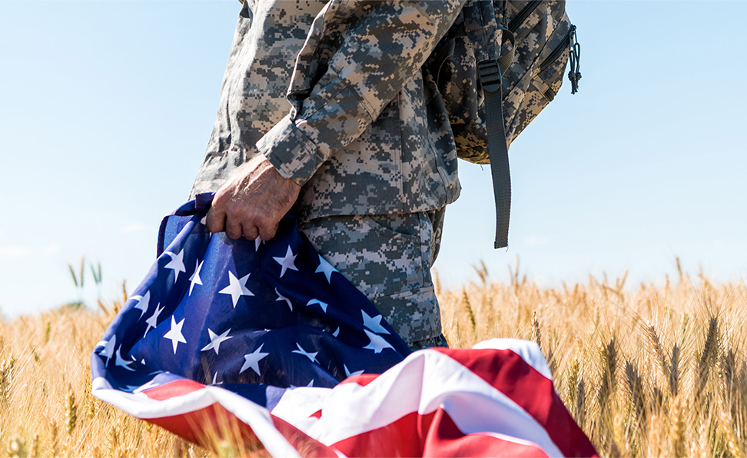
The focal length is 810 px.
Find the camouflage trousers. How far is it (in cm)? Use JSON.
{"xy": [389, 265], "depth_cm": 103.4}
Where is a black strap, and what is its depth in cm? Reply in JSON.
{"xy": [497, 147], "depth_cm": 114.7}
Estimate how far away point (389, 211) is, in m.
1.028
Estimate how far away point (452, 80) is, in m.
1.172
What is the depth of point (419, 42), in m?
1.024
